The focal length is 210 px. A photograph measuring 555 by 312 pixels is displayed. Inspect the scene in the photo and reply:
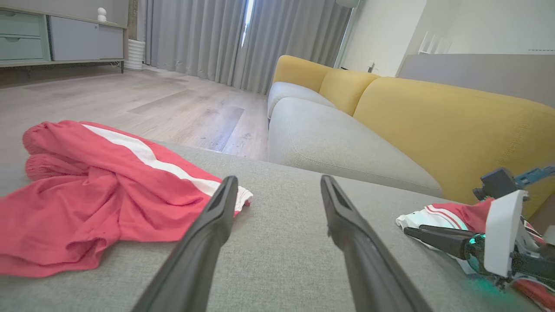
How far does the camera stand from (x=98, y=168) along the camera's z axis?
218 millimetres

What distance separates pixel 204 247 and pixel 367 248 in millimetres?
52

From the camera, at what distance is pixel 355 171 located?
2.072 feet

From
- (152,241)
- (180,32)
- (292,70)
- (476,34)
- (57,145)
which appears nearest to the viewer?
(152,241)

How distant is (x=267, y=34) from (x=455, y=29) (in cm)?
241.5

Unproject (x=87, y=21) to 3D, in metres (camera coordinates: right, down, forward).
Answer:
(-1.593, -1.215, 1.676)

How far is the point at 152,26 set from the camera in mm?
3026

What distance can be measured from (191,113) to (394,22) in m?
1.980

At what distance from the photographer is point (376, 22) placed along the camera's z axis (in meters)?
2.222

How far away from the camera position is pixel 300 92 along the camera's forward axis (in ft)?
6.444

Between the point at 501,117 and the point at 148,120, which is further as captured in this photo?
the point at 148,120

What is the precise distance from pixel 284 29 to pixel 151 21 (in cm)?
194.1

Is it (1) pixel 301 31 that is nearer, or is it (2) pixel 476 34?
(2) pixel 476 34

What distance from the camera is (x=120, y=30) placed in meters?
2.108

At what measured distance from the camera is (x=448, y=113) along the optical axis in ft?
2.658

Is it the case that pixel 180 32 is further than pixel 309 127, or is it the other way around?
pixel 180 32

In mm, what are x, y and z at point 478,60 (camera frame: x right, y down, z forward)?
(1041, -548, 1043)

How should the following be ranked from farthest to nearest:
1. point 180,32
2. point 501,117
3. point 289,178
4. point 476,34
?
1. point 180,32
2. point 476,34
3. point 501,117
4. point 289,178

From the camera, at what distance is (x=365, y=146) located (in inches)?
29.64

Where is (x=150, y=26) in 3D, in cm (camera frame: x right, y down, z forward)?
(-185.9, -204.4, 302.3)

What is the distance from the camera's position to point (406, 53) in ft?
5.396

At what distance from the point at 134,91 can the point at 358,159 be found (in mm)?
2071

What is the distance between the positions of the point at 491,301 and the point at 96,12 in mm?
3383
